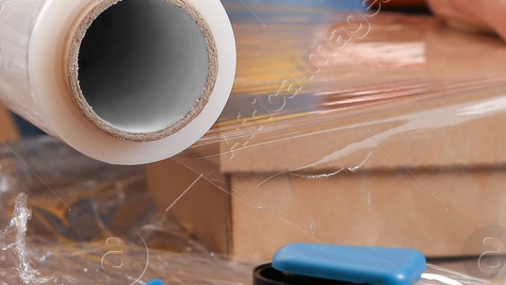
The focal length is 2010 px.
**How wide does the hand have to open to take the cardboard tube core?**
6.0 cm

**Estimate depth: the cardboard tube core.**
81.3 cm

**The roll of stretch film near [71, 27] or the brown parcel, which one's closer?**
the roll of stretch film

